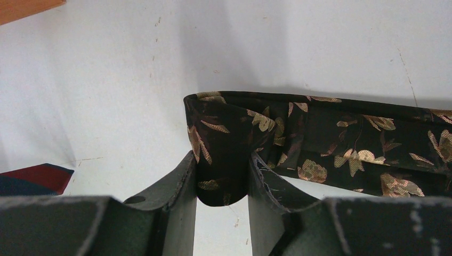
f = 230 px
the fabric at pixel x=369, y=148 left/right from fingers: 103 millimetres right.
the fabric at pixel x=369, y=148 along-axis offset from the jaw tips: 10 millimetres.
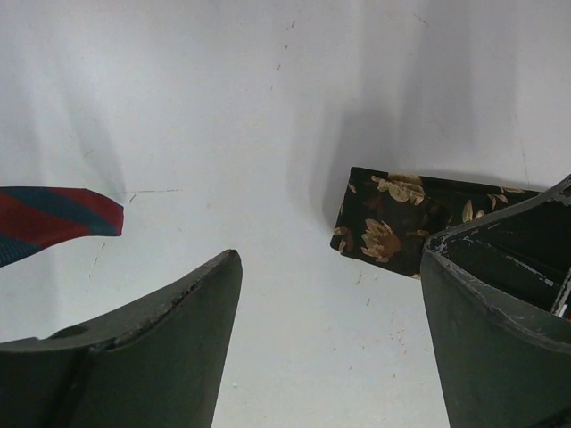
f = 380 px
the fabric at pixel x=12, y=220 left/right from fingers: 136 millimetres left.
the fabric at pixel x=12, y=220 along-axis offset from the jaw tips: 21 millimetres.
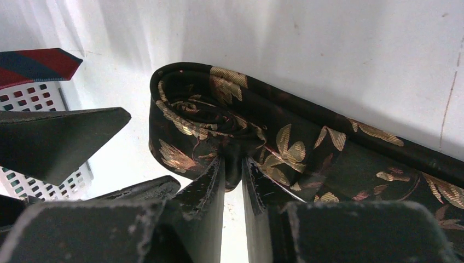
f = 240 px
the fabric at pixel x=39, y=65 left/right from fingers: 187 millimetres left.
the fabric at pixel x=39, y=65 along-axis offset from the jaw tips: 112 millimetres.
